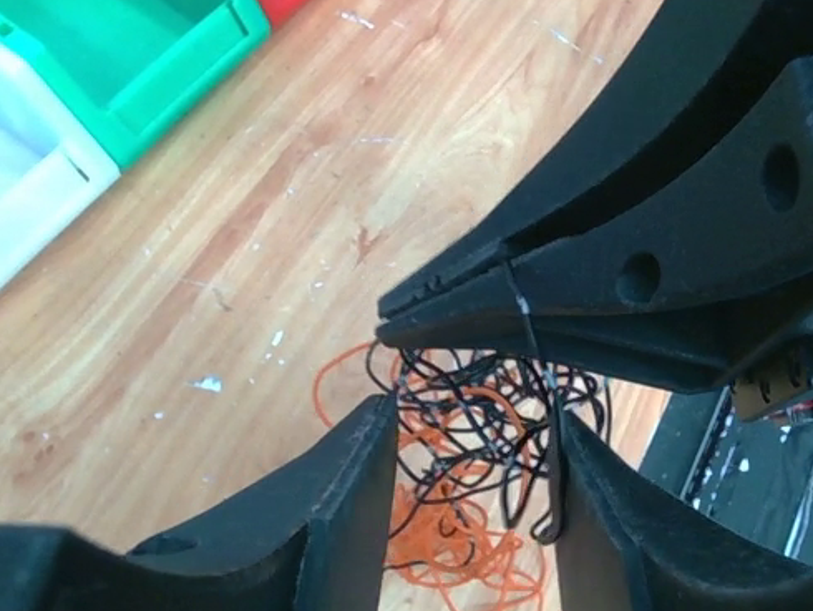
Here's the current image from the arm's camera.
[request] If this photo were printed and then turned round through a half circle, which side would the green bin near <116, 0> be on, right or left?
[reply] Right.
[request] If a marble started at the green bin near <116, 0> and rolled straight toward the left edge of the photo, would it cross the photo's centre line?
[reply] No.
